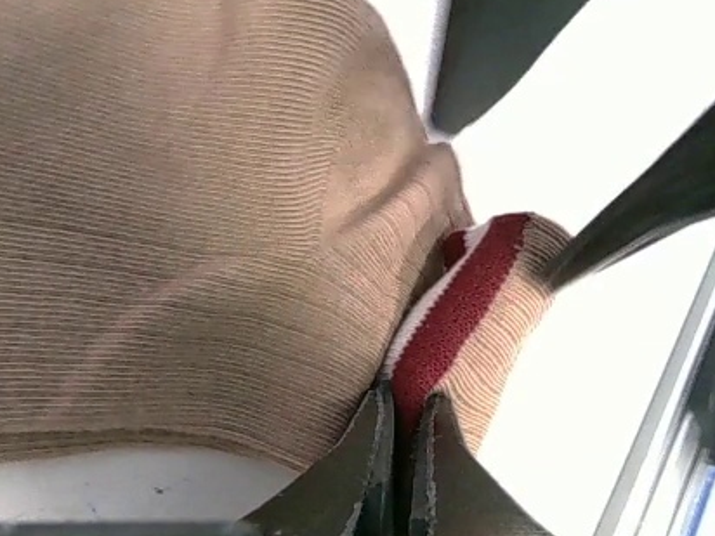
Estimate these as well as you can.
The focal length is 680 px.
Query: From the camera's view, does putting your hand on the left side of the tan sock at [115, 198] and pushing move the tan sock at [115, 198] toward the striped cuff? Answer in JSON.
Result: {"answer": "yes"}
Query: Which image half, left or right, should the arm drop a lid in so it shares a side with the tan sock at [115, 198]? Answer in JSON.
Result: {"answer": "left"}
